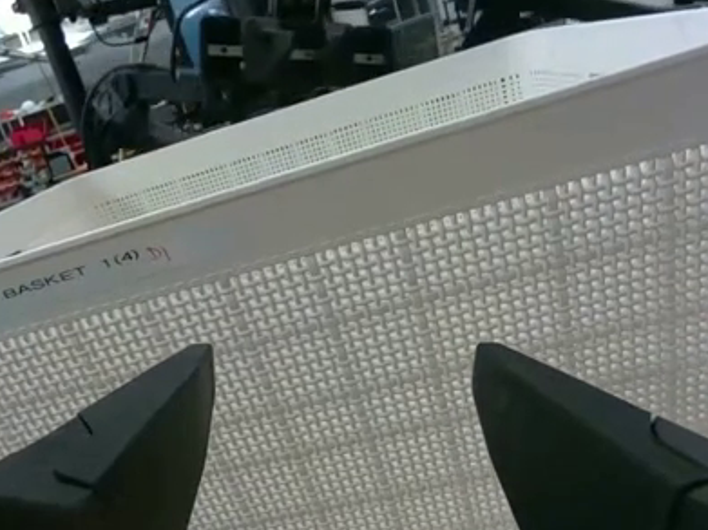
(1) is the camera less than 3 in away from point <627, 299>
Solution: no
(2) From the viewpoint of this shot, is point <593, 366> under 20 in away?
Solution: yes
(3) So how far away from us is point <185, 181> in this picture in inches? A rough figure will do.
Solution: 17
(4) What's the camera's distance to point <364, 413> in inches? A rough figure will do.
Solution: 7
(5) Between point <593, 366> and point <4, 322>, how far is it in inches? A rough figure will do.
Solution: 7
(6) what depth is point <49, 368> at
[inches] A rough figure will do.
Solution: 6
